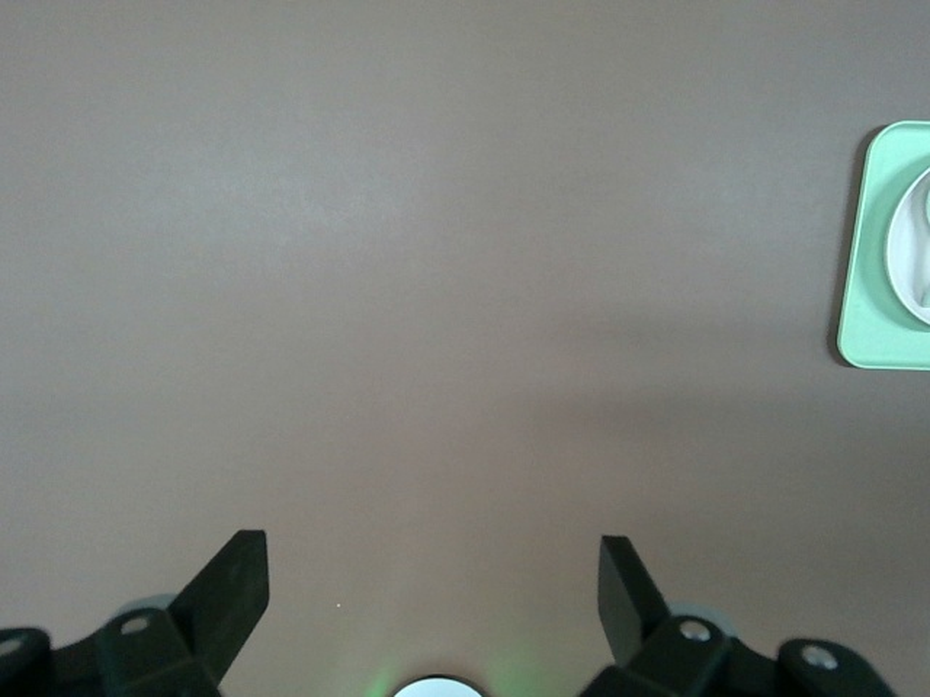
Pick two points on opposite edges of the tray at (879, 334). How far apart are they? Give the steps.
Actual size ≈ 26.1 cm
Edges: (883, 129), (883, 368)
Apparent size = 368 - 129 = 239 px
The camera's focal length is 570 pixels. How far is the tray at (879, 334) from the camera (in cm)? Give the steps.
Depth = focal length × actual size / apparent size = 570 × 26.1 / 239 = 62.2 cm
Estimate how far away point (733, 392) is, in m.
0.65
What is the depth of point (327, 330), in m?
0.64
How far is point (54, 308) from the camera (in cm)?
63.7
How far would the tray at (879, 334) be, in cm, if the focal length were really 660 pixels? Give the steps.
Depth = focal length × actual size / apparent size = 660 × 26.1 / 239 = 72.1 cm
